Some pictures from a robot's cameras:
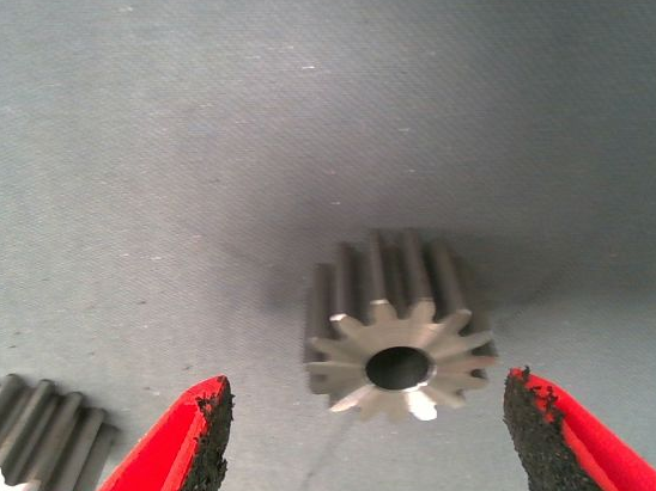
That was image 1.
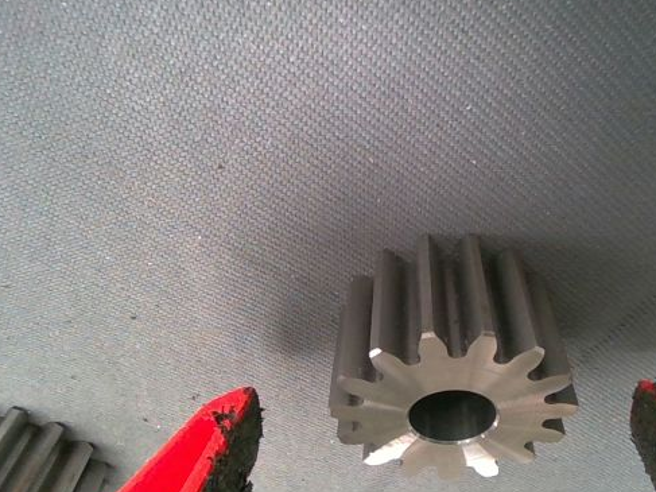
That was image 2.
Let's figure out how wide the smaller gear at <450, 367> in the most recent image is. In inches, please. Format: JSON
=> {"result_in": 1.5}
